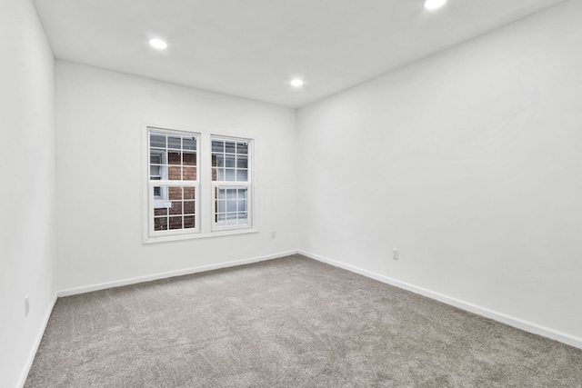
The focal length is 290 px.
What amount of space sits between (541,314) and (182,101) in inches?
177

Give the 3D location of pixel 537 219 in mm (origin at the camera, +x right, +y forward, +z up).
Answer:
(2032, 2416, -210)

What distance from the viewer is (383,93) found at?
12.1ft

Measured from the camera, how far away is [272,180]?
490 centimetres

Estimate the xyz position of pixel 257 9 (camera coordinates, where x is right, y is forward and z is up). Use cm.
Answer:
(-27, 237, 149)

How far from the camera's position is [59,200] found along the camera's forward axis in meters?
3.21

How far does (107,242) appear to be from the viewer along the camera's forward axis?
3.49m

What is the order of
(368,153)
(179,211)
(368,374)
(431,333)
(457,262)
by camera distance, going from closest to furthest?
(368,374) → (431,333) → (457,262) → (368,153) → (179,211)

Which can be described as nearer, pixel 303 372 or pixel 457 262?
pixel 303 372

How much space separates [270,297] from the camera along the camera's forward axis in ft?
10.5

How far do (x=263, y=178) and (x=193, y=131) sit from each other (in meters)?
1.31

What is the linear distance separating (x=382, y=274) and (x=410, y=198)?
3.46ft

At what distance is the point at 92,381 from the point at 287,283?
2198 mm

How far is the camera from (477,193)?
9.14 feet

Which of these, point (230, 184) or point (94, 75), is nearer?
point (94, 75)

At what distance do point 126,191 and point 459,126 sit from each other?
381cm

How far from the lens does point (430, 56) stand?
3160mm

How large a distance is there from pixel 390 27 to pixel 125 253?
3807 mm

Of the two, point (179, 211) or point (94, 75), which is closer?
point (94, 75)

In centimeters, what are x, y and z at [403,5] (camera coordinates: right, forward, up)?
(89, 232, 149)

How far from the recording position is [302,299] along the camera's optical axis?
3.15 m

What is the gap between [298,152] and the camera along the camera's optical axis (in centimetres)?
515

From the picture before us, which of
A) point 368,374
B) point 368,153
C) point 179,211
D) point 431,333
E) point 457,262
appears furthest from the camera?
point 179,211
